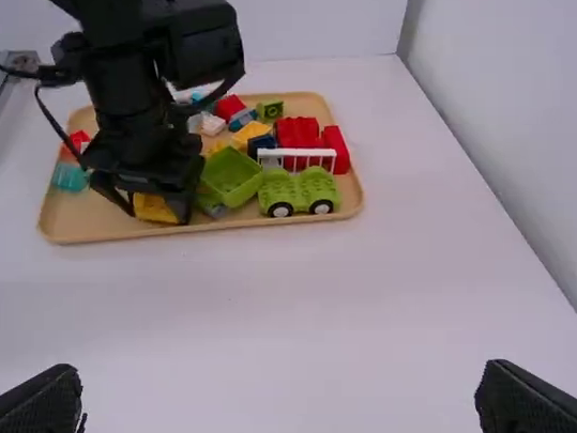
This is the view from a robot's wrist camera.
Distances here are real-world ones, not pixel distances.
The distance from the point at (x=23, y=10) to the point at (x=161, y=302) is 534 mm.
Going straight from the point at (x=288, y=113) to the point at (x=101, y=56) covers 365 mm.
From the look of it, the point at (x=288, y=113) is 646 mm from the camera.
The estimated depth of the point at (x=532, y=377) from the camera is 80 mm.
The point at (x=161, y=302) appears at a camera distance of 415 mm.
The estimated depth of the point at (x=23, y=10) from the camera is 636 mm.
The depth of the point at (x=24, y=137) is 584 mm.
